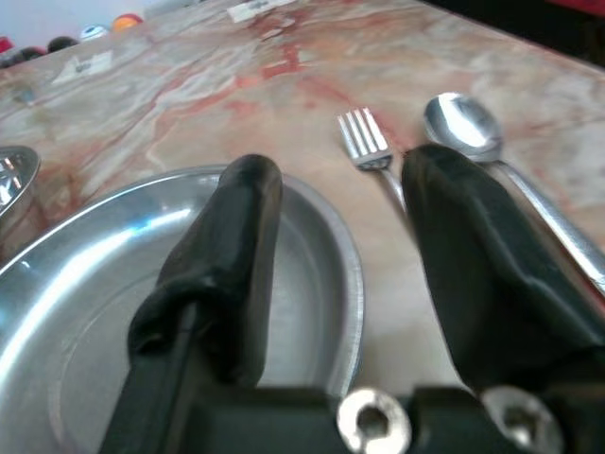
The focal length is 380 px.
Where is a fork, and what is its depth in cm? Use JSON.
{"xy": [364, 142], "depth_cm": 24.4}
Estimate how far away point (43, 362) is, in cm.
17.4
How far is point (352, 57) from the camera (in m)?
0.368
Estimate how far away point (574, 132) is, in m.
0.214
